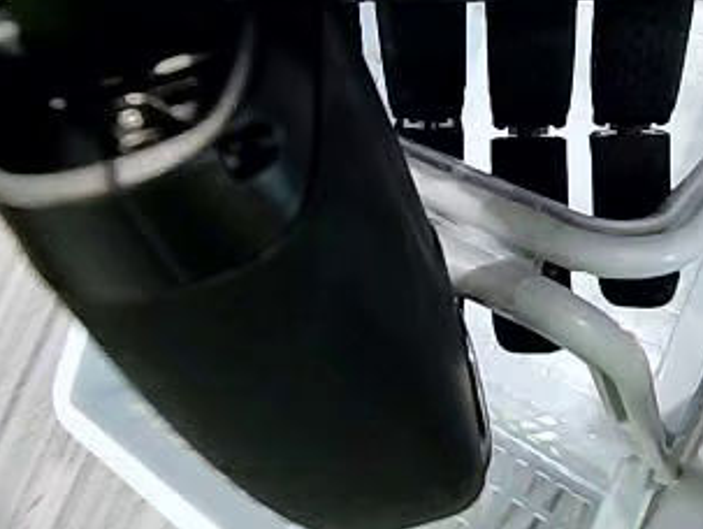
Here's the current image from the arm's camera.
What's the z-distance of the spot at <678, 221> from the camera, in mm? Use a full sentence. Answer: The estimated depth of the spot at <678, 221> from the camera is 111 millimeters.
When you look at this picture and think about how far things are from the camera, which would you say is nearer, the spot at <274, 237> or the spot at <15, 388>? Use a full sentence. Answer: Of the spot at <274, 237> and the spot at <15, 388>, the lower depth value goes to the spot at <274, 237>.
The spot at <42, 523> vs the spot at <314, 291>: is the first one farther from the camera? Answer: Yes.
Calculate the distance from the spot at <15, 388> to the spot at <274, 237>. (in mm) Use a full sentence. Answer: A straight line from the spot at <15, 388> to the spot at <274, 237> would be 908 millimeters long.
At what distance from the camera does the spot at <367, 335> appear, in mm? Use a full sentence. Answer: The camera's distance to the spot at <367, 335> comes out to 68 millimeters.
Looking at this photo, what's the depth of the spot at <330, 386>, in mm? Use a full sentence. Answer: In this image, the depth of the spot at <330, 386> is roughly 71 millimeters.
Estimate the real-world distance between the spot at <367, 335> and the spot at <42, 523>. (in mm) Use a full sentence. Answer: The spot at <42, 523> lies at a distance from the spot at <367, 335> of about 883 millimeters.
